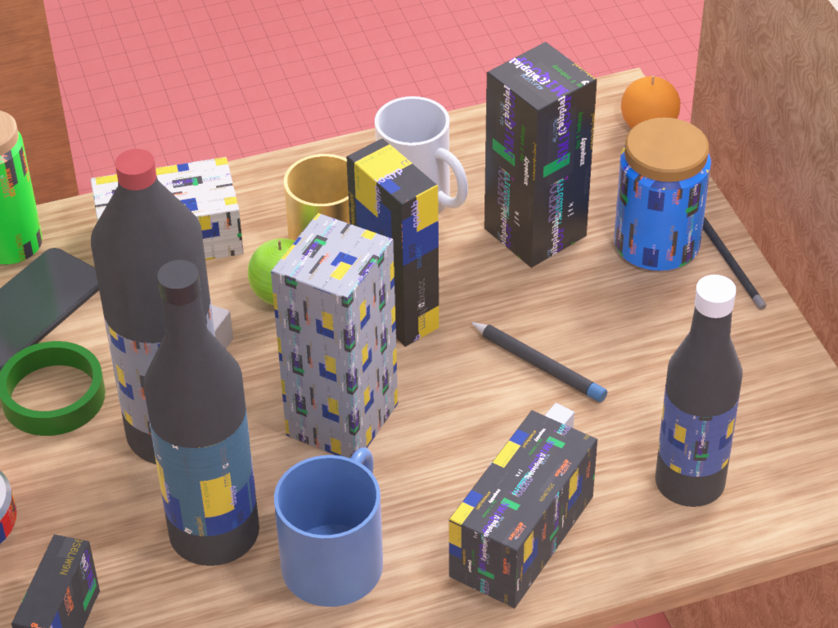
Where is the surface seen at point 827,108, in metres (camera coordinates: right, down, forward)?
(0.380, -0.191, 1.832)

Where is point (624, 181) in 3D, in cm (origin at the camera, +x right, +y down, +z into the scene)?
(18.8, -12.1, 180.4)

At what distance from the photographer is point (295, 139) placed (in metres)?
3.392

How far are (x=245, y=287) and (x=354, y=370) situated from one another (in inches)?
10.43

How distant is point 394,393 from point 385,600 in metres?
0.207

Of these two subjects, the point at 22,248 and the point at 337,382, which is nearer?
the point at 337,382

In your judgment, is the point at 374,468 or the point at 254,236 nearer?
the point at 374,468

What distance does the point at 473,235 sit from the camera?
1.896 meters

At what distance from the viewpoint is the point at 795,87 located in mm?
1888

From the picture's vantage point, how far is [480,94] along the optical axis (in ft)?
11.385

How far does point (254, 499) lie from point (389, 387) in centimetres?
17.0

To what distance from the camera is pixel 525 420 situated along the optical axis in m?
1.629

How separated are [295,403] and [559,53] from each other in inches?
15.77

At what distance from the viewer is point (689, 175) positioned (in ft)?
5.825

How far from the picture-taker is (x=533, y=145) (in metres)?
1.756

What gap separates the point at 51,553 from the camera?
155.2 centimetres

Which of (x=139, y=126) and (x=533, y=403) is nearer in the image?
(x=533, y=403)

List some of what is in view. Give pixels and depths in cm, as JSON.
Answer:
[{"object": "pen", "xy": [733, 265], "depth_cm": 185.2}, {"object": "marker", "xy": [542, 361], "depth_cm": 176.3}]
